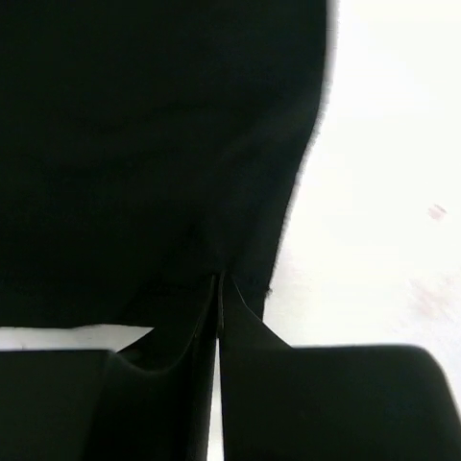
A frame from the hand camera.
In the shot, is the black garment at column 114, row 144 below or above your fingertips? Above.
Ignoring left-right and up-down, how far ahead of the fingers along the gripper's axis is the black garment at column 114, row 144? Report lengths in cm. About 5.1 cm.
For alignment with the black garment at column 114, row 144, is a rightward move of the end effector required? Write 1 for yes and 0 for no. 0
